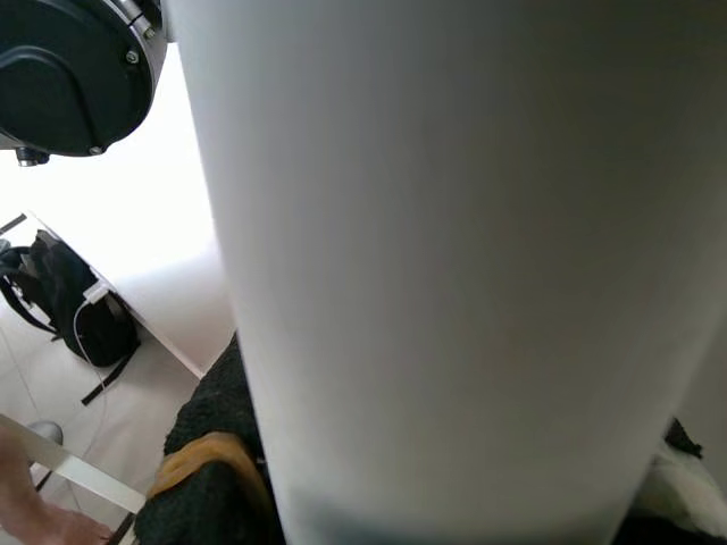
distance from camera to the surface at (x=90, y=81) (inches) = 7.0
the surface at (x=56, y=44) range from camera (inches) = 6.6
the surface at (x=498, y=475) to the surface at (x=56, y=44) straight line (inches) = 7.9
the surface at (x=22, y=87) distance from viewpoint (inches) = 6.9
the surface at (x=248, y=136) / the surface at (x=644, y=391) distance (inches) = 2.1
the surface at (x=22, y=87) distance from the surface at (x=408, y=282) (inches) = 7.9
